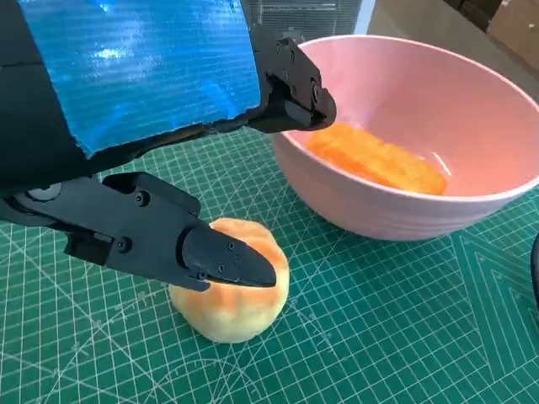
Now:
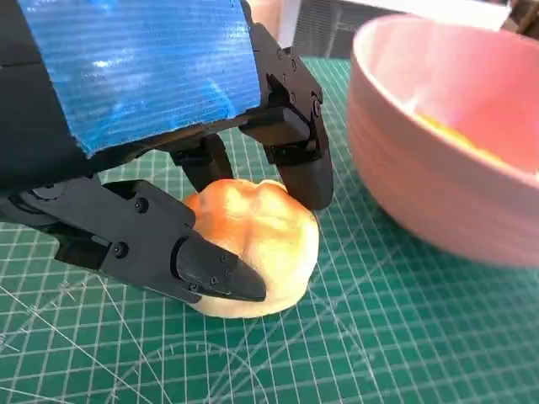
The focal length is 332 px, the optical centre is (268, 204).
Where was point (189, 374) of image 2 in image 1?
[194, 387]
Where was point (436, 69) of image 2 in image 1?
[342, 79]
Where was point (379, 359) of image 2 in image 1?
[335, 335]
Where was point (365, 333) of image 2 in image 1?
[322, 318]
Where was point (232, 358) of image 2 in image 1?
[224, 366]
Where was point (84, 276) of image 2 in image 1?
[91, 333]
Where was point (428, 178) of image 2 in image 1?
[338, 197]
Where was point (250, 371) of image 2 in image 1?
[240, 371]
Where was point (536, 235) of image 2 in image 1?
[421, 223]
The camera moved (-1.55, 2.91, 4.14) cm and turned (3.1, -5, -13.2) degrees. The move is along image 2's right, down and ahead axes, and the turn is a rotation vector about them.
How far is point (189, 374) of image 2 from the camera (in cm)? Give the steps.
In image 1: (194, 387)
Lens distortion: small
Without the rotation = (194, 387) rotated by (-3.1, 5, 13.2) degrees = (180, 388)
Shift in y = 388 - 374 = 14 px
Pixels from centre = 388 - 204 = 184 px
Depth = (focal length * move down - pixels from centre * move ahead) / shift = (332 * 2.91 - 184 * 4.14) / 14 = (966.12 - 761.76) / 14 = 204.36 / 14 = 14.6 cm
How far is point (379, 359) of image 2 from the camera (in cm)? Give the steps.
In image 1: (335, 335)
Lens distortion: small
Without the rotation = (335, 335) rotated by (-3.1, 5, 13.2) degrees = (332, 375)
Shift in x = 332 - 379 = -47 px
Pixels from centre = 332 - 268 = 64 px
Depth = (focal length * move right - pixels from centre * move ahead) / shift = (332 * (-1.55) - 64 * 4.14) / (-47) = (-514.6 - 264.96) / (-47) = -779.56 / (-47) = 16.6 cm
